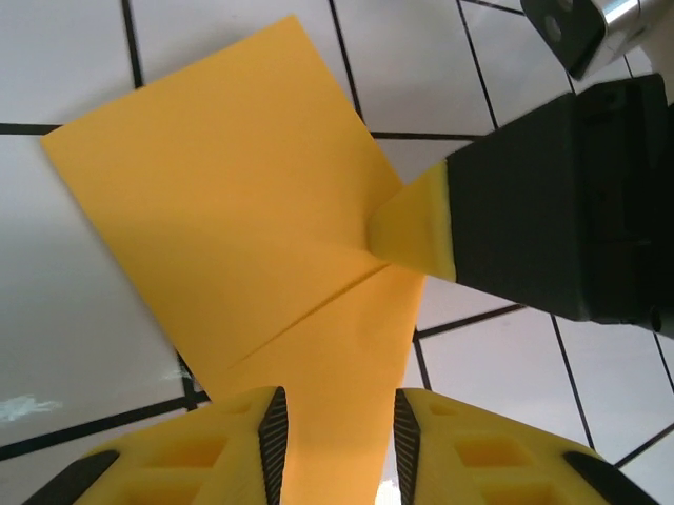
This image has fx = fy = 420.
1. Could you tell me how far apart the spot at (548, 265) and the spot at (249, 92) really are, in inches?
About 4.9 inches.
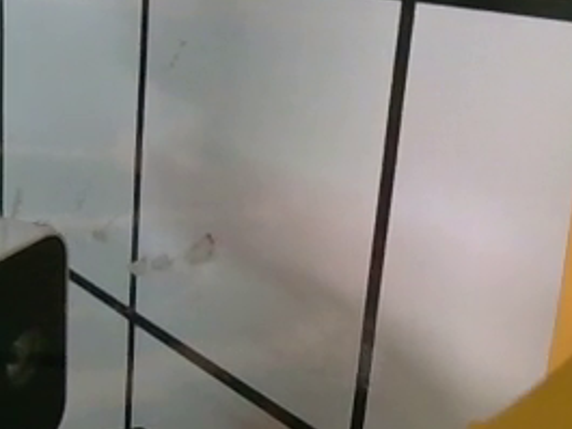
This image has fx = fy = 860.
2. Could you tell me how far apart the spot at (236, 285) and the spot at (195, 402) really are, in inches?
About 1.6 inches.
